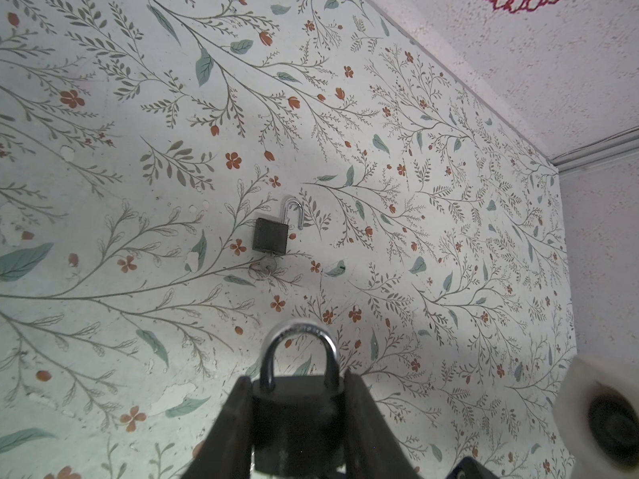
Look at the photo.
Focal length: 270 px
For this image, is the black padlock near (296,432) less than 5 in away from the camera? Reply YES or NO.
YES.
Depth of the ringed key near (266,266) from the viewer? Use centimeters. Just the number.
25.4
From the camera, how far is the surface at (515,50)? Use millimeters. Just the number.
502
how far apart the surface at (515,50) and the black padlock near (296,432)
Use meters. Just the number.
0.663
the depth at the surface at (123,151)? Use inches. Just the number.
8.1
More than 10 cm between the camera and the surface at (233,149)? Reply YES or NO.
YES.
